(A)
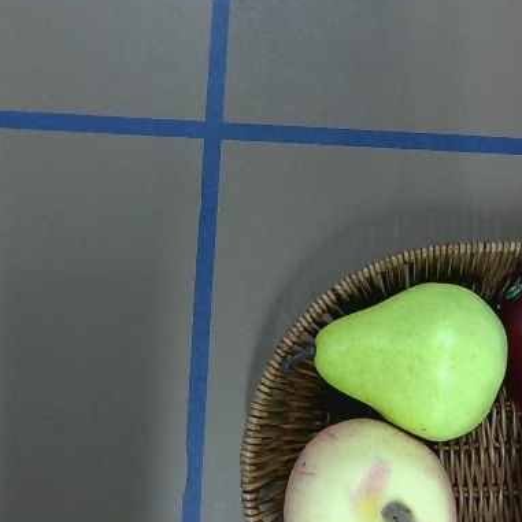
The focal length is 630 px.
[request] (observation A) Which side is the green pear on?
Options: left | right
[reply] right
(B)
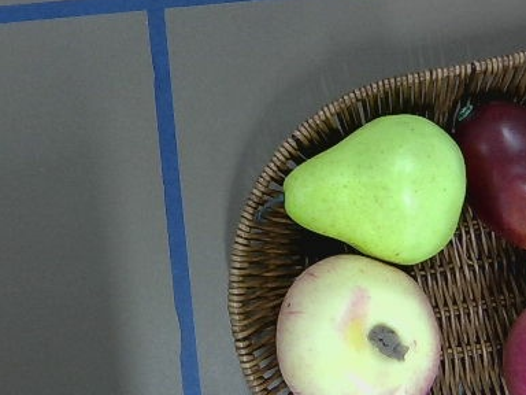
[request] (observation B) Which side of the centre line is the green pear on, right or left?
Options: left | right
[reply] right
